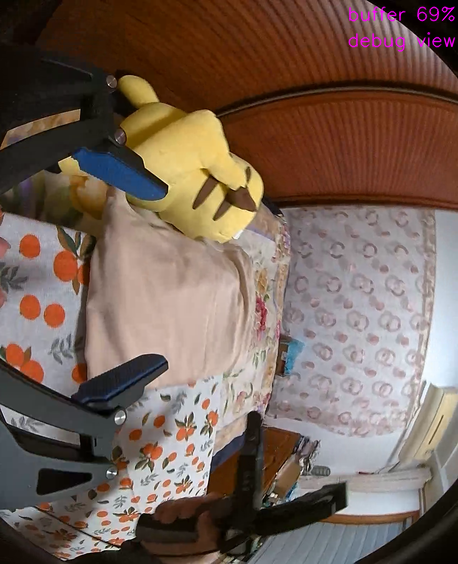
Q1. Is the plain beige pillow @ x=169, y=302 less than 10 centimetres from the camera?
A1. no

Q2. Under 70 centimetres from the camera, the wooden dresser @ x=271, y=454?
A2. no

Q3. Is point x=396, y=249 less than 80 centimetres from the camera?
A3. no

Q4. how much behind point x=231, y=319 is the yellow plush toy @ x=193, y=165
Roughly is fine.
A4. How much farther the yellow plush toy @ x=193, y=165 is than point x=231, y=319 from the camera: 7 centimetres.

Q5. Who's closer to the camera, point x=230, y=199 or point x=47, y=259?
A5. Out of point x=230, y=199 and point x=47, y=259, closest to the camera is point x=47, y=259.

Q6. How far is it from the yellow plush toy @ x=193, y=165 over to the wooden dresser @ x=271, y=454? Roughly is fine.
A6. From the yellow plush toy @ x=193, y=165 to the wooden dresser @ x=271, y=454 it is 222 centimetres.

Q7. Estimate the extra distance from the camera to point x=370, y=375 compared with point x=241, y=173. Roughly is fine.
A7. The depth offset of point x=370, y=375 relative to point x=241, y=173 is 109 centimetres.

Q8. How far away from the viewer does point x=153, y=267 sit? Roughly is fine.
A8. In this image, the depth of point x=153, y=267 is roughly 21 centimetres.

